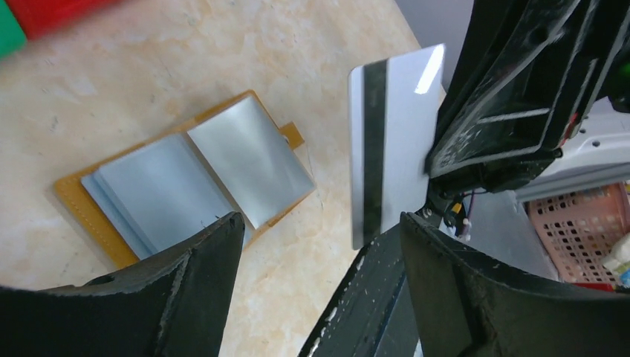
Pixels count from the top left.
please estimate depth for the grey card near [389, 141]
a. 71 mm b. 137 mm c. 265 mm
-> b
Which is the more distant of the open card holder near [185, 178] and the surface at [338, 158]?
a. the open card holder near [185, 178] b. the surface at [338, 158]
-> b
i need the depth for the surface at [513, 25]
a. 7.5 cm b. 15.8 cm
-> b
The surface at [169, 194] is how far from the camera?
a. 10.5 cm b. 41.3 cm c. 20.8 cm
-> c
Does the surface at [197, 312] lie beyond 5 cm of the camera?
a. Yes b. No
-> a
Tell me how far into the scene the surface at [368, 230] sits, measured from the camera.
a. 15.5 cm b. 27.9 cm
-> a
